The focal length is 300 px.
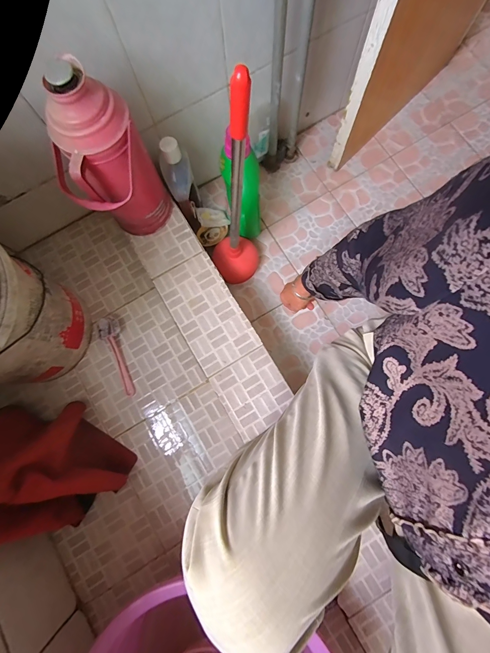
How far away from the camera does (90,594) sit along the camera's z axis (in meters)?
0.680

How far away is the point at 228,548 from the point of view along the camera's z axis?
260 millimetres

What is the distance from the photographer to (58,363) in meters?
0.699

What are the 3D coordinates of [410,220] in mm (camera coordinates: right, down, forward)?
(151, -97, 272)

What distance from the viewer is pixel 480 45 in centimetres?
99.2

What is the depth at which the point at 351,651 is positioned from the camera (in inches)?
25.60

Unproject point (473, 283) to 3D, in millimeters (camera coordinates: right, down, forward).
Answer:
(133, -25, 173)

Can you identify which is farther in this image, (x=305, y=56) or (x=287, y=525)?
(x=305, y=56)

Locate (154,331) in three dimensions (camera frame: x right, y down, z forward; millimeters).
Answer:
(-242, 13, 796)

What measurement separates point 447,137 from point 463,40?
358mm

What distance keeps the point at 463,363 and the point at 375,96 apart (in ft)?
3.857

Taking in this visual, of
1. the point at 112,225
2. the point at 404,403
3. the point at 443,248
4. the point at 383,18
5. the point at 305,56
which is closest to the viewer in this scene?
the point at 443,248

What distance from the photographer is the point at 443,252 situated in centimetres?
18.8

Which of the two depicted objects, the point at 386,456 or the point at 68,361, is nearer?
the point at 386,456

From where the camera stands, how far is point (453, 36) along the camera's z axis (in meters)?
0.987

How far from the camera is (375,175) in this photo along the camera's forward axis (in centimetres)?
97.6

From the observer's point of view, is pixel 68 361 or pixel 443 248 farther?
pixel 68 361

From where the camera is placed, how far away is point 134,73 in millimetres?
609

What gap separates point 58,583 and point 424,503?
2.674 ft

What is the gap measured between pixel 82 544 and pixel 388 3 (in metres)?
1.306

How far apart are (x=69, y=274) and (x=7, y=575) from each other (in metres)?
0.667

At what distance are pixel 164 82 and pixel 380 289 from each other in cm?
69.5

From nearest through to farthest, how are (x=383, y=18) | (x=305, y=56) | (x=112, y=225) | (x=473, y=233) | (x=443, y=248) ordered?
(x=473, y=233)
(x=443, y=248)
(x=383, y=18)
(x=305, y=56)
(x=112, y=225)
